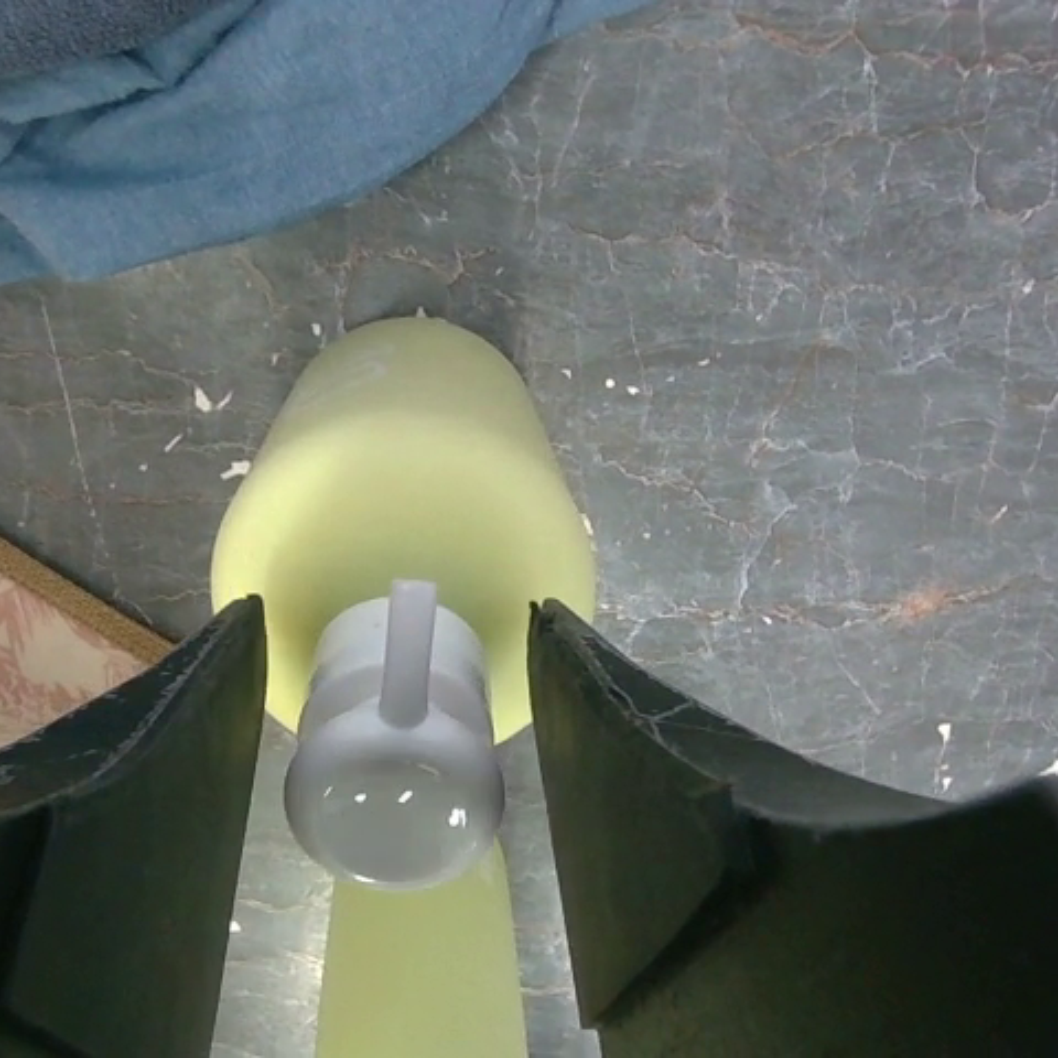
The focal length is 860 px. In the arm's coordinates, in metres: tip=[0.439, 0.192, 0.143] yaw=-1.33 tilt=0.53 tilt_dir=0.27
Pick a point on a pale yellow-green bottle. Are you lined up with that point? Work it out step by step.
Pale yellow-green bottle: pixel (408, 463)
Spot straight below the gripper: (394, 628)
Gap right in the picture: about 0.003 m
Gap up in the picture: about 0.027 m
Picture right, in the arm's axes = (cos(yaw), sin(yaw)) = (cos(-1.33), sin(-1.33)) = (0.238, -0.971)
Picture up, in the arm's axes = (-sin(yaw), cos(yaw)) = (0.971, 0.238)
Move = gap right * picture right + gap up * picture up = 0.003 * (0.238, -0.971) + 0.027 * (0.971, 0.238) = (0.027, 0.004) m
Goal = tip + move = (0.439, 0.192) + (0.027, 0.004) = (0.466, 0.196) m
Distance to move = sqrt(0.027^2 + 0.004^2) = 0.027 m
Lined up (within 0.02 m)? 0.027 >= 0.02, so no
